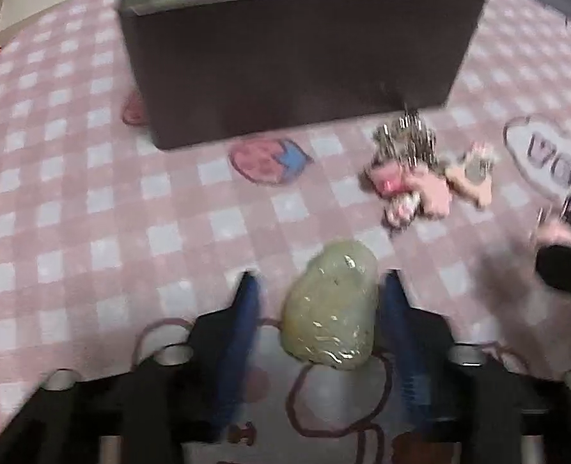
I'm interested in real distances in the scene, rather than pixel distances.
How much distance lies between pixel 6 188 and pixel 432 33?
194mm

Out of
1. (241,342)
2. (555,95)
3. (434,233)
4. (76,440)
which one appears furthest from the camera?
(555,95)

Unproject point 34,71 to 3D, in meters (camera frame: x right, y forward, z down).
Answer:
(-0.150, 0.183, -0.087)

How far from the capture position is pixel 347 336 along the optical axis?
0.115m

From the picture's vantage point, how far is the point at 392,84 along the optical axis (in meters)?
0.155

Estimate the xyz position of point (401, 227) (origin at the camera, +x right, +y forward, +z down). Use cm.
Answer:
(4.3, 14.3, -0.1)

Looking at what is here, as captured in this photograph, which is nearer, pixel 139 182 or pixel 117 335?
pixel 117 335

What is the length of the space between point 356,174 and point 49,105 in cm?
15.7

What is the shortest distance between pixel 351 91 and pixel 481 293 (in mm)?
95

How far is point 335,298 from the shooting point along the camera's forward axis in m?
0.118

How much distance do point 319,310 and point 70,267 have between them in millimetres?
92

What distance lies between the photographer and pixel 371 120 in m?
0.169

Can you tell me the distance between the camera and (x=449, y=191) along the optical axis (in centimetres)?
15.1

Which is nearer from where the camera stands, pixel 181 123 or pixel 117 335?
pixel 117 335

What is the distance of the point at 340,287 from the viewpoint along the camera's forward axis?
0.119 meters

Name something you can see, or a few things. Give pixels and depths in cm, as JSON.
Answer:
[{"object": "pale green jade pendant", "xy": [330, 312], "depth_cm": 11.7}, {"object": "dark open metal box", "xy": [299, 43], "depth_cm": 12.6}, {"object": "pink checked tablecloth", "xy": [62, 204], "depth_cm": 14.4}]

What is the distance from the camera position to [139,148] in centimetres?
15.8

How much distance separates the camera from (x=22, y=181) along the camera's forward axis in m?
0.148
